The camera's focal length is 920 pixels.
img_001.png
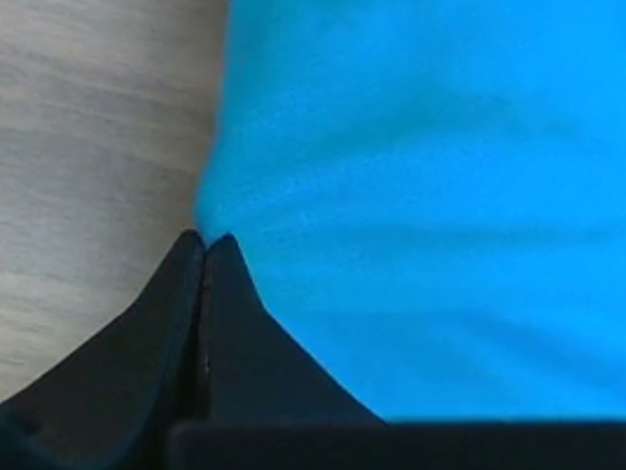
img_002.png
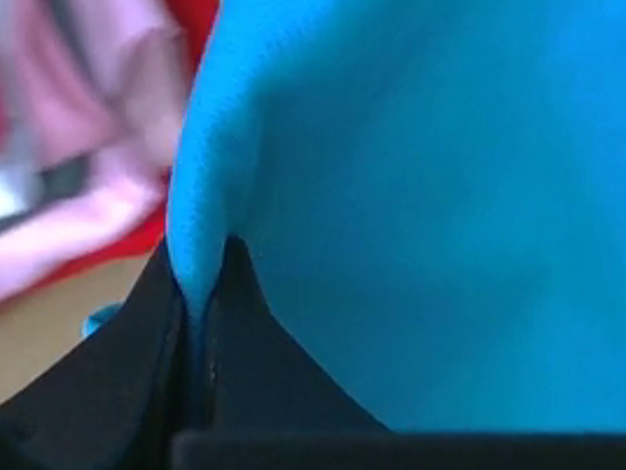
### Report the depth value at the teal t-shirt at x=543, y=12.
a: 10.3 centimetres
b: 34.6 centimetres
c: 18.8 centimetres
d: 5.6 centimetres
c

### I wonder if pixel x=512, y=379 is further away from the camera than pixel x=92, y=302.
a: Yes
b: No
b

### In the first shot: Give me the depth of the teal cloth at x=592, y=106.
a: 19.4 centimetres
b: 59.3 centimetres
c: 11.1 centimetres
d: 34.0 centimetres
a

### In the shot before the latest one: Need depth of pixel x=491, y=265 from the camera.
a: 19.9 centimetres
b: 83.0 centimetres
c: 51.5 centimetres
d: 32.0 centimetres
a

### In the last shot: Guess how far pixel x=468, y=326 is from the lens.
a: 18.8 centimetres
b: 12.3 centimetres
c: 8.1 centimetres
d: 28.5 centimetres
a

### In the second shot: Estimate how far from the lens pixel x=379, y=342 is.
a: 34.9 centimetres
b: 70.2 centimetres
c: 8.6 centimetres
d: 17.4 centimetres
d

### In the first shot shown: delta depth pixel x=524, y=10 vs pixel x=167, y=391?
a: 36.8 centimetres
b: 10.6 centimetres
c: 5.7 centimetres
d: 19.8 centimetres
b

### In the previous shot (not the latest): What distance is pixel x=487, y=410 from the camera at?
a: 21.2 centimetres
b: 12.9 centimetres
a

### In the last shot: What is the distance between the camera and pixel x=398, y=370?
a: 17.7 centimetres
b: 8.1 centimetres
a

